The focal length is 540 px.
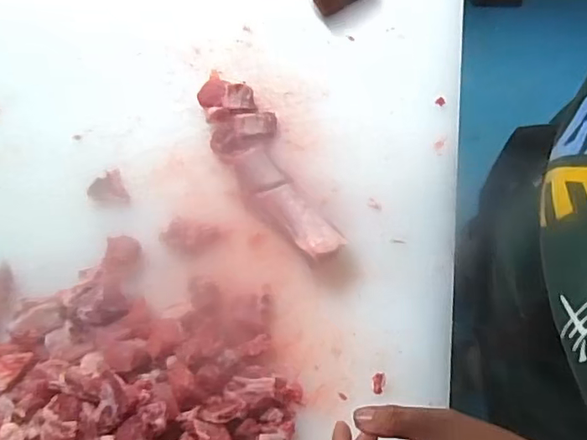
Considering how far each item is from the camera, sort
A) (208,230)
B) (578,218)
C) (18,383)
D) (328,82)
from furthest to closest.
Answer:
(328,82), (208,230), (18,383), (578,218)

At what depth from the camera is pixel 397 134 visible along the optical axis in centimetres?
56.2

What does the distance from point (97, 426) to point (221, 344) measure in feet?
0.382

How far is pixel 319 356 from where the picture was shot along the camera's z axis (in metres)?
0.495

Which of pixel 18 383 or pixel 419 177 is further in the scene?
pixel 419 177

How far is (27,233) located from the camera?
54.8 cm

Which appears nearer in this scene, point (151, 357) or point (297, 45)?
point (151, 357)

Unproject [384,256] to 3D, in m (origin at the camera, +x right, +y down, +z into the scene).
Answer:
(0.089, 0.036, 0.517)

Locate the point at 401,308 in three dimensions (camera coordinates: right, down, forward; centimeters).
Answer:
(10.2, 8.4, 50.2)

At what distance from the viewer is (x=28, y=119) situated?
23.05 inches

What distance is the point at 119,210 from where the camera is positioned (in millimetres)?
544

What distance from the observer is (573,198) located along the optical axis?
266 mm

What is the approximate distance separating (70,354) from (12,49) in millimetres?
353

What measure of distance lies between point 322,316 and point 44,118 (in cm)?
36.2

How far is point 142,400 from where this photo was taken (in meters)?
0.444

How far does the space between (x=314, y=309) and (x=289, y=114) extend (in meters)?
0.208

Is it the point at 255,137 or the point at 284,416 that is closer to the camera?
the point at 284,416

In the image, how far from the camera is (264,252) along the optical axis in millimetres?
523

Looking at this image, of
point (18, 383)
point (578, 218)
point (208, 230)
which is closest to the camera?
point (578, 218)

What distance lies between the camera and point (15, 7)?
0.602 metres

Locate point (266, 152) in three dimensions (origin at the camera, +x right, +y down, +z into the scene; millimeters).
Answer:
(-27, -68, 541)

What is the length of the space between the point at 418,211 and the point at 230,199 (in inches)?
7.40

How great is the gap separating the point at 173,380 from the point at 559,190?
333mm
